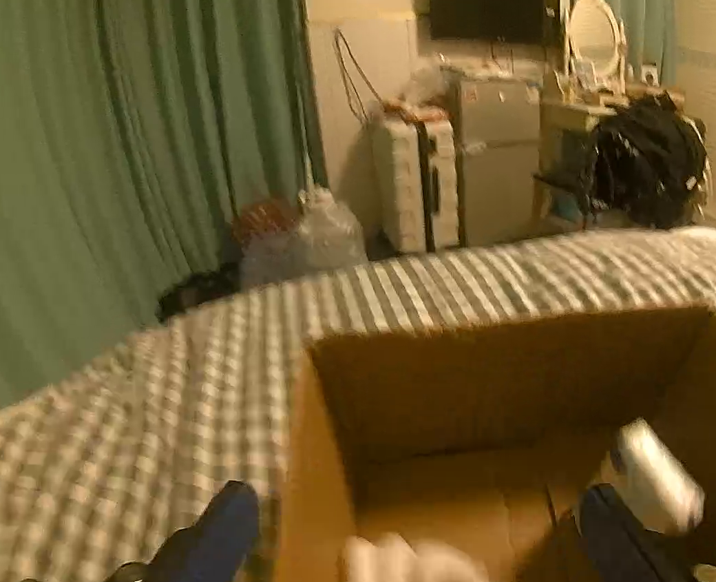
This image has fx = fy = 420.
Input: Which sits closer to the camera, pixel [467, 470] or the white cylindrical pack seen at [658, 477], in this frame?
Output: Looks like the white cylindrical pack seen at [658, 477].
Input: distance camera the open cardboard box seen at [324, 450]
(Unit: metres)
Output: I'd estimate 0.181 metres.
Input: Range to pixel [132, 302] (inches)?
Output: 60.2 inches from the camera.
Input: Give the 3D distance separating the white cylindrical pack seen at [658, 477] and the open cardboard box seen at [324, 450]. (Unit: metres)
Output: Around 0.152 metres, point to point.
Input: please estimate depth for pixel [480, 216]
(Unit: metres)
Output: 1.852 metres or so.
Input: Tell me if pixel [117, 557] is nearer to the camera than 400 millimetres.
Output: Yes
